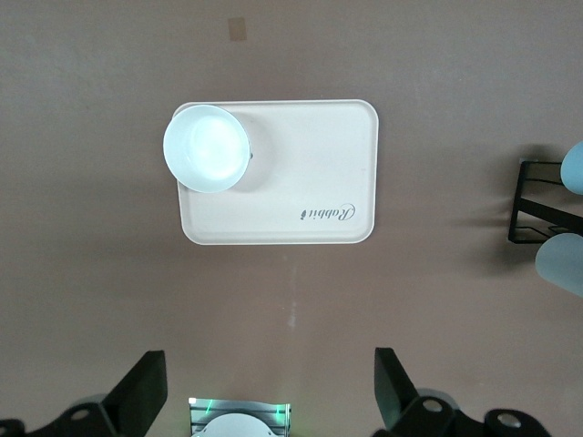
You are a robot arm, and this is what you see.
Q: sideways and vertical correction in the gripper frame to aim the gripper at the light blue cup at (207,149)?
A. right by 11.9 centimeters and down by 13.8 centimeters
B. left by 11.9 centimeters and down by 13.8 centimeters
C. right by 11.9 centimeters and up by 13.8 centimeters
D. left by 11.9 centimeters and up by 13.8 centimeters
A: D
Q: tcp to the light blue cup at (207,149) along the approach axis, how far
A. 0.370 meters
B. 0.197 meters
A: A
